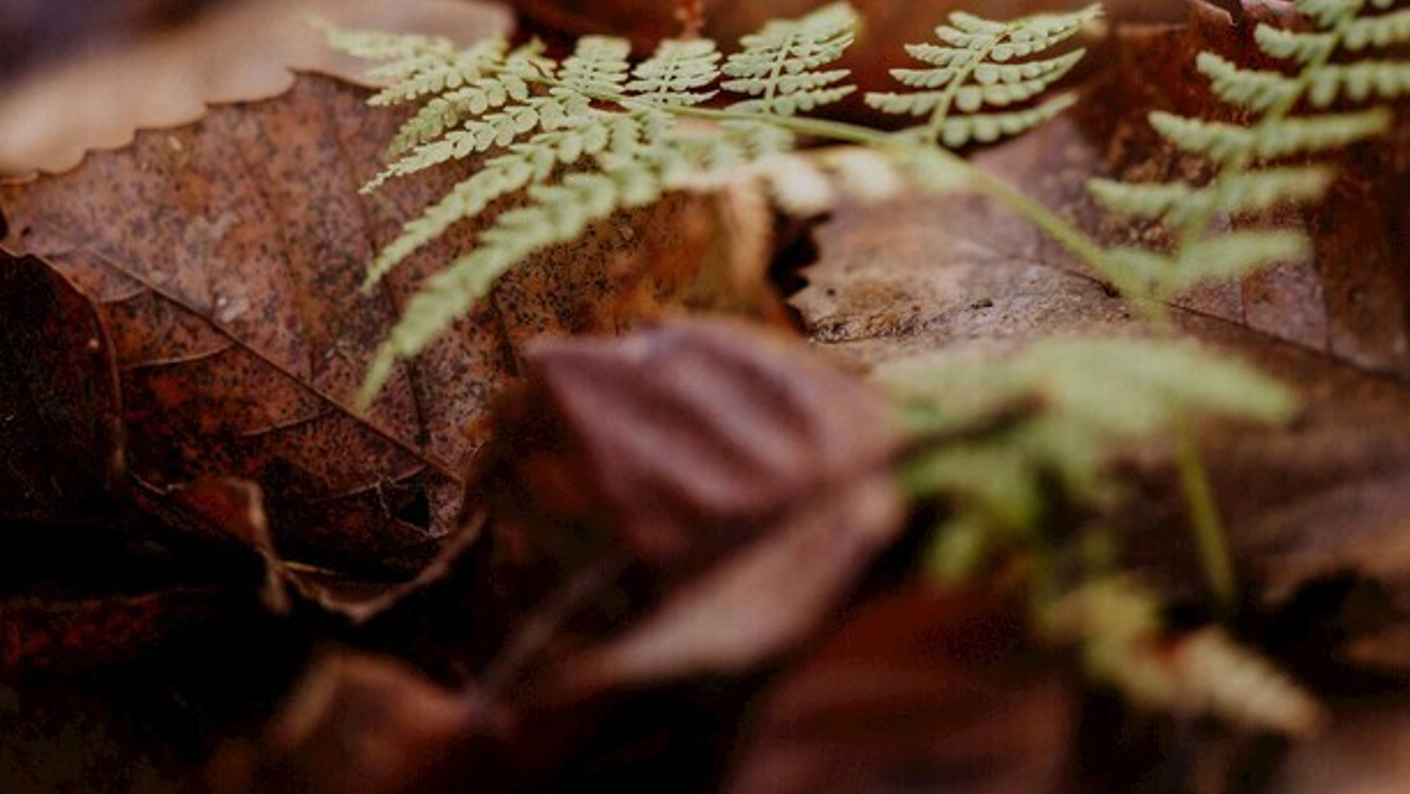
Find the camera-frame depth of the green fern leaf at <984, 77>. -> Looks like 209 mm.
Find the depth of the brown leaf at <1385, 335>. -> Looks like 195 mm.
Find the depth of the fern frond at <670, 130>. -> Looks like 206 mm.
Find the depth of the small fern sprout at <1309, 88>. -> Looks like 202 mm.
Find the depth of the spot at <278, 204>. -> Looks like 237 mm.
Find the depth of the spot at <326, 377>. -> Looks like 229 mm.
